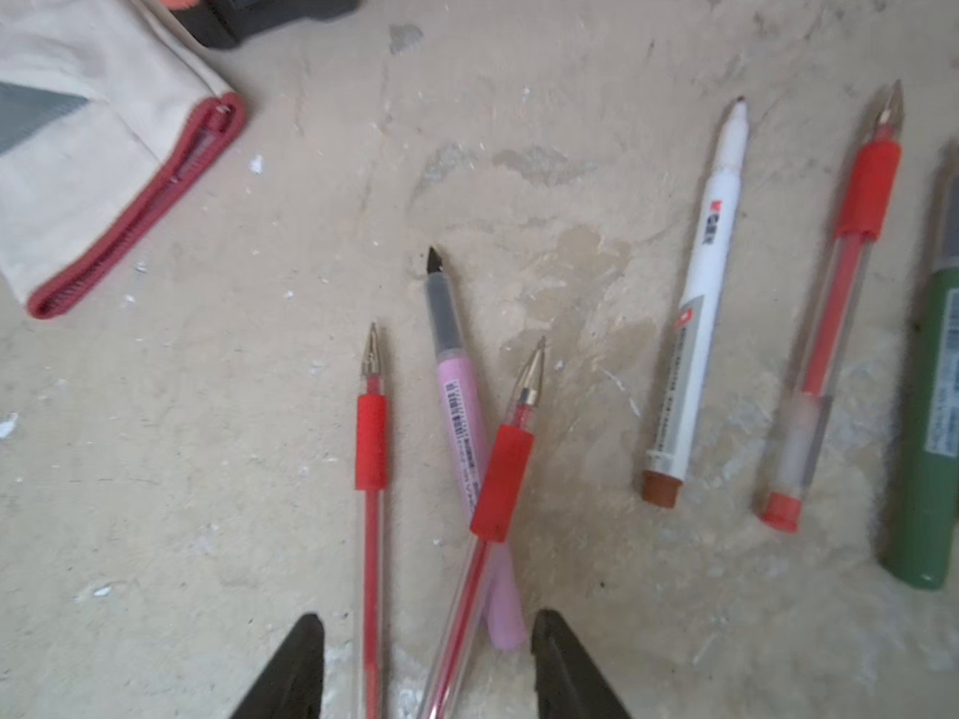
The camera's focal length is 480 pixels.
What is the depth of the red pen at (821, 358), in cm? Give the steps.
Actual size ≈ 13.8 cm
Edge pixels: (775, 527), (899, 81)
Apparent size = √((899 − 775)² + (527 − 81)²) = 463 px
Depth = focal length × actual size ÷ apparent size = 480 × 13.8 ÷ 463 = 14.3 cm
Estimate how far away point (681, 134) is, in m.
0.171
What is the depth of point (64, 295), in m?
0.215
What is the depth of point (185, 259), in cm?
21.1
